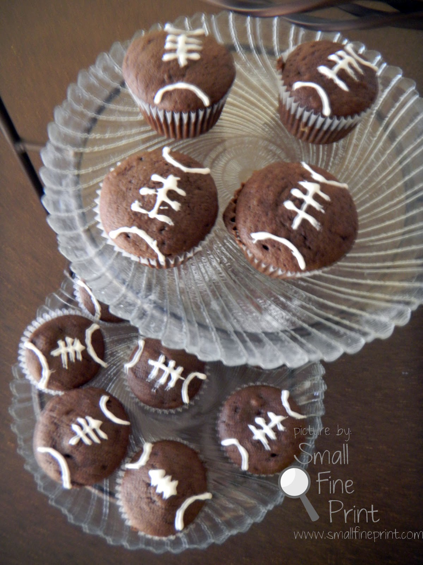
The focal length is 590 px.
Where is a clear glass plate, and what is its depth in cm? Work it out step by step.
Pixel: (152, 426)
Edges: (12, 424), (306, 458)
Size in the image = √((306 − 12)² + (458 − 424)²) = 296 px
Actual size ≈ 20.5 cm
Depth = focal length × actual size / size in the image = 590 × 20.5 / 296 = 40.9 cm
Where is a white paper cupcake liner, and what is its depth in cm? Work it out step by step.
Pixel: (142, 259)
Edges: (94, 219), (185, 260)
Size in the image = √((185 − 94)² + (260 − 219)²) = 100 px
Actual size ≈ 6.2 cm
Depth = focal length × actual size / size in the image = 590 × 6.2 / 100 = 36.6 cm
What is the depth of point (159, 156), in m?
0.36
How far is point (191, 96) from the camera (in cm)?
37.2
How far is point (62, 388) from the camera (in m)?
0.41
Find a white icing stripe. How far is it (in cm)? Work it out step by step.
Pixel: (183, 87)
Edges: (157, 90), (206, 94)
Size in the image = √((206 − 157)² + (94 − 90)²) = 49 px
Actual size ≈ 3.1 cm
Depth = focal length × actual size / size in the image = 590 × 3.1 / 49 = 37.3 cm
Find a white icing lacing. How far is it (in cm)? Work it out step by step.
Pixel: (332, 73)
Edges: (317, 91), (359, 55)
Size in the image = √((359 − 317)² + (91 − 55)²) = 55 px
Actual size ≈ 3.5 cm
Depth = focal length × actual size / size in the image = 590 × 3.5 / 55 = 37.5 cm
